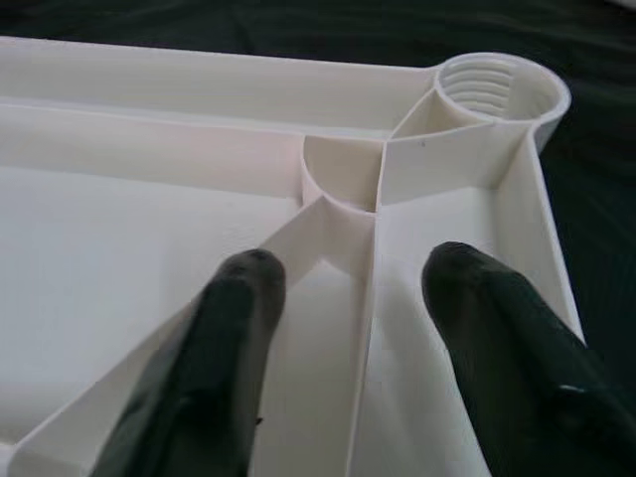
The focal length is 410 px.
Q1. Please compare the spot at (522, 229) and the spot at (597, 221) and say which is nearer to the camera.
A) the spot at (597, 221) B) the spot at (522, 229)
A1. B) the spot at (522, 229)

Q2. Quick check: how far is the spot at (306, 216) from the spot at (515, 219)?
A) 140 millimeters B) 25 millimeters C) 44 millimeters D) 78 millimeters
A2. D) 78 millimeters

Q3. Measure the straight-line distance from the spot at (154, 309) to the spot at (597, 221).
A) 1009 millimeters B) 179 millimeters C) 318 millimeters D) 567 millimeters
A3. B) 179 millimeters

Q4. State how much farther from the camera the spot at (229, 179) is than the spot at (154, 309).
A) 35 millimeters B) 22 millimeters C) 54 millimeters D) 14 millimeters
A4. A) 35 millimeters

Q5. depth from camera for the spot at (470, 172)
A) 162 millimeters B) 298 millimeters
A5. A) 162 millimeters

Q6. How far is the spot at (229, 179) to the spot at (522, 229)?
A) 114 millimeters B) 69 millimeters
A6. A) 114 millimeters

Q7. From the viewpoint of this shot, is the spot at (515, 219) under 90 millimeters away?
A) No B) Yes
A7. A) No

